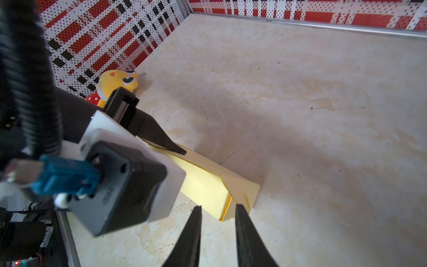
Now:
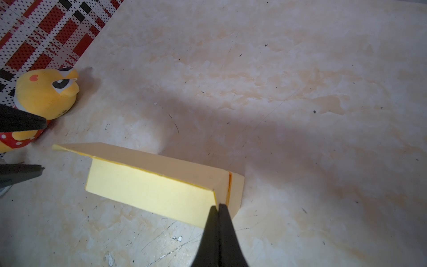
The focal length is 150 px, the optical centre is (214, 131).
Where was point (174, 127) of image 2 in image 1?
[204, 115]
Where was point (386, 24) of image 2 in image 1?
[372, 51]
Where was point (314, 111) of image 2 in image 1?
[311, 108]
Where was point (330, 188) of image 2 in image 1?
[319, 160]
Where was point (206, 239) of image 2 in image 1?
on the gripper
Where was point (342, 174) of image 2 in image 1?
[329, 151]
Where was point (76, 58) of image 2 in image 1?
[133, 67]
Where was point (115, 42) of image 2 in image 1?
[164, 57]
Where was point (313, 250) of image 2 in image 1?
[303, 202]
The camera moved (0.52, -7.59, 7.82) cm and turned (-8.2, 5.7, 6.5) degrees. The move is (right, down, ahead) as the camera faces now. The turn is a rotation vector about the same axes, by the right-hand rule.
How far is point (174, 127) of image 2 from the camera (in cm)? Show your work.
Same point in image 1: (204, 115)
Lens distortion: small
With the camera's turn undone = (204, 115) rotated by (8.2, -5.7, -6.5) degrees = (185, 95)
Parallax in y = 95 - 127 = -32 px
Pixels from centre = 95 - 131 = -36 px
Depth = (focal length * move down - pixels from centre * move ahead) / parallax = (150 * (-7.59) - (-36) * 7.82) / (-32) = (-1138.5 - (-281.52)) / (-32) = -856.98 / (-32) = 26.8 cm
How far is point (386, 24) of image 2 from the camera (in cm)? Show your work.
Same point in image 1: (372, 51)
Lens distortion: small, but non-square pixels can throw off triangulation
Depth ≈ 22.8 cm
